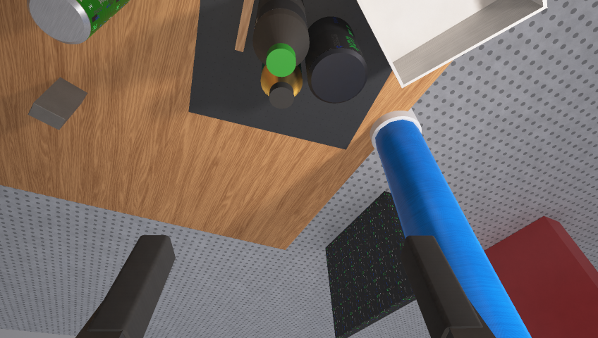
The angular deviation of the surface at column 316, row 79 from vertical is 90 deg.
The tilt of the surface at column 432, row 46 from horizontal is 90 deg.
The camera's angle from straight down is 45 deg.
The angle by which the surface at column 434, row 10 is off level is 0 deg.
